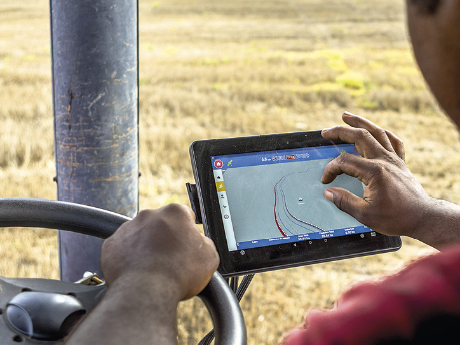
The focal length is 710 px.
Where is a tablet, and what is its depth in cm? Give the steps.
Pixel: (276, 202)
Edges: (194, 173), (398, 248)
Apparent size = sqrt((398 - 194)^2 + (248 - 173)^2) = 217 px
Actual size: about 27.0 cm
Depth = focal length * actual size / apparent size = 710 * 27.0 / 217 = 88.3 cm
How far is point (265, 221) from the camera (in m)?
0.875
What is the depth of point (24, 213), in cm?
72.4
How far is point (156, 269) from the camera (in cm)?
55.1
